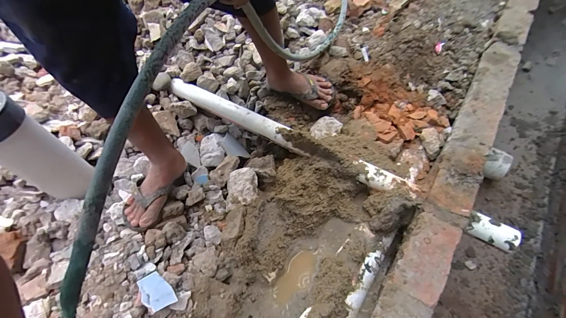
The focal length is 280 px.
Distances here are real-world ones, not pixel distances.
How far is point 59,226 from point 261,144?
57.9cm

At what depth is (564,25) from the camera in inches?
59.73

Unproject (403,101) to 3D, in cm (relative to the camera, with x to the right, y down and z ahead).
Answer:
(39.4, -18.8, 91.6)

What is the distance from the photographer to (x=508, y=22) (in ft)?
3.074

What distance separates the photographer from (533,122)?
1214mm

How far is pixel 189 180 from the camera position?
813 mm

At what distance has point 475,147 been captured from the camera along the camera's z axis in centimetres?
72.2

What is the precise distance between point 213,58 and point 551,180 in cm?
134.5

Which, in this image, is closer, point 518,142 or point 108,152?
point 108,152

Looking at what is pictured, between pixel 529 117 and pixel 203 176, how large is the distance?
1397 mm

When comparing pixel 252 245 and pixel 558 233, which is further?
pixel 558 233

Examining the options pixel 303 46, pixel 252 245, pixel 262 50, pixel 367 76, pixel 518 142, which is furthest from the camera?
pixel 518 142

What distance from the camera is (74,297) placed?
302 millimetres

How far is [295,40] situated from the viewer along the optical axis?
42.07 inches

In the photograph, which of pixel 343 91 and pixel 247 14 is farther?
pixel 343 91

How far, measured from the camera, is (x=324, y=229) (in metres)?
0.751

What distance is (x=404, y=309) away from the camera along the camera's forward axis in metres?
0.550

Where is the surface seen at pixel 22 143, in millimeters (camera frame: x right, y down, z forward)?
(-540, -33, 580)

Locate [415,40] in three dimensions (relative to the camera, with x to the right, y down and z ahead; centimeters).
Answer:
(46.5, -41.5, 98.2)

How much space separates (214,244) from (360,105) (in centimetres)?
59.8

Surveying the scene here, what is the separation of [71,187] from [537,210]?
1526mm

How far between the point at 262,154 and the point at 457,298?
2.623 ft

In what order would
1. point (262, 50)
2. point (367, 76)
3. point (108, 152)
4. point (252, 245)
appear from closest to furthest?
point (108, 152) → point (252, 245) → point (262, 50) → point (367, 76)
